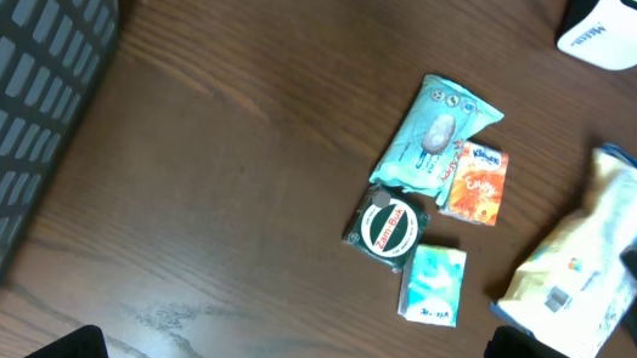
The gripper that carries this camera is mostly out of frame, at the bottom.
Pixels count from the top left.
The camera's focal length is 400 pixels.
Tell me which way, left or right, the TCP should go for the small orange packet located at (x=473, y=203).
Right.
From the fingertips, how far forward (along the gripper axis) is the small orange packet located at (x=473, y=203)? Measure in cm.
27.4 cm.
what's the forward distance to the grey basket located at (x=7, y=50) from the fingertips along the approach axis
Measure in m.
0.153 m.
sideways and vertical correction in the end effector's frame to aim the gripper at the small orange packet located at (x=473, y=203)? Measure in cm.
17.4 cm right, then 8.9 cm down.
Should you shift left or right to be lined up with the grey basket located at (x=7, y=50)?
Left.
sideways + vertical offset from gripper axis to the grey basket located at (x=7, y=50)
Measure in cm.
15.2 cm left, then 5.7 cm up.
